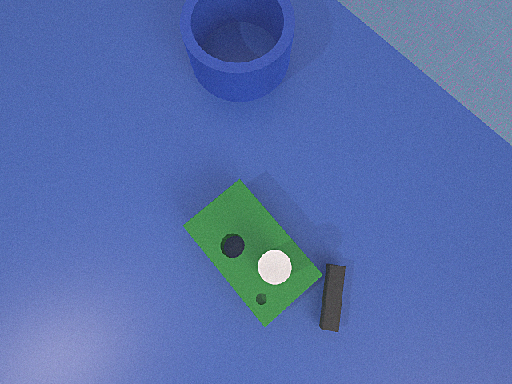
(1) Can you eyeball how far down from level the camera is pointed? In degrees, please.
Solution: 78
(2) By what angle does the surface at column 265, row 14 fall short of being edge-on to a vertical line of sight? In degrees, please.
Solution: 0
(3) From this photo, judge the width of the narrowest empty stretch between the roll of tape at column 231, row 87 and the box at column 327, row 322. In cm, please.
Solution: 16.0
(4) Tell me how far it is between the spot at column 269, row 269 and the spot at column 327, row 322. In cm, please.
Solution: 7.6
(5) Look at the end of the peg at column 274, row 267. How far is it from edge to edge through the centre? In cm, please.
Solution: 2.2
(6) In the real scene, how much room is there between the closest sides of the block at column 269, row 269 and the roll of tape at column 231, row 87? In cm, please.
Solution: 8.0
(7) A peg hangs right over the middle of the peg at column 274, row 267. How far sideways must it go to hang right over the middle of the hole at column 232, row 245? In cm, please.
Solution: 3.4
